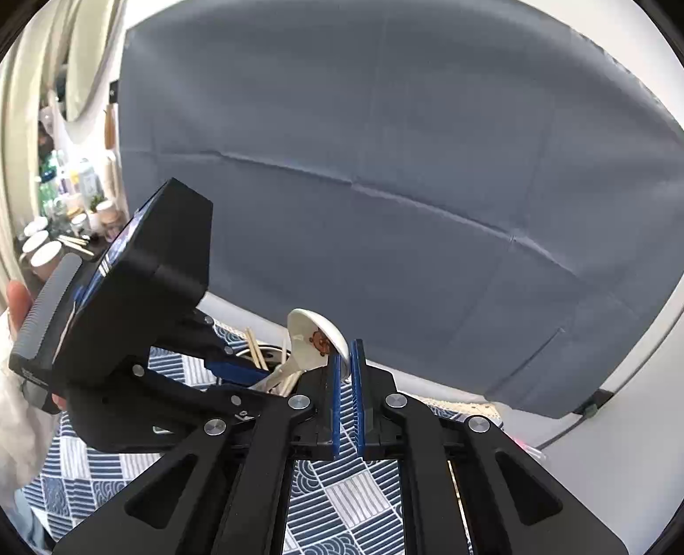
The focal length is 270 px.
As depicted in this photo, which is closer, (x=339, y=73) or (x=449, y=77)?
(x=449, y=77)

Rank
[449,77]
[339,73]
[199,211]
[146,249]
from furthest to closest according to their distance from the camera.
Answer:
1. [339,73]
2. [449,77]
3. [199,211]
4. [146,249]

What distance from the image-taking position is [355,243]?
0.359 m

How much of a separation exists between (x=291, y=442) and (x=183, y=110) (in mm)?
484

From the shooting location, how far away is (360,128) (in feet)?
0.913

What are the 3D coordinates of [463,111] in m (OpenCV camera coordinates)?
(0.130, -0.178, 0.230)

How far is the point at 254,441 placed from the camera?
0.195ft

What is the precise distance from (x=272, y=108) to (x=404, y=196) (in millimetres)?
205

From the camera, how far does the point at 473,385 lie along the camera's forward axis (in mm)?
433

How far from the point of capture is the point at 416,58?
0.213 meters

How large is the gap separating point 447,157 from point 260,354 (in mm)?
303

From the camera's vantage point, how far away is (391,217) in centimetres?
32.3

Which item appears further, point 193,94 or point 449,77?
point 193,94

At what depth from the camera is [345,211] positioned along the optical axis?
1.115ft

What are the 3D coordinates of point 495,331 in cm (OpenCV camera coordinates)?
(23.0, 8.0, 35.5)

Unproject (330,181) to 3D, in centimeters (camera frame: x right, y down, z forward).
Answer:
(-1.4, -12.0, 32.3)

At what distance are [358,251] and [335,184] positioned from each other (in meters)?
0.096

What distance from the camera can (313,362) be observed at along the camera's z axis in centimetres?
14.4

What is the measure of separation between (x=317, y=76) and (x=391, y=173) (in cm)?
15.2

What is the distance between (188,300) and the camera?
0.066m

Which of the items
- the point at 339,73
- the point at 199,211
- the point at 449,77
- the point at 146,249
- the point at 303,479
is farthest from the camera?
the point at 303,479

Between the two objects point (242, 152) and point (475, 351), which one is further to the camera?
point (475, 351)

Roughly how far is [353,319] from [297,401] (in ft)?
1.189
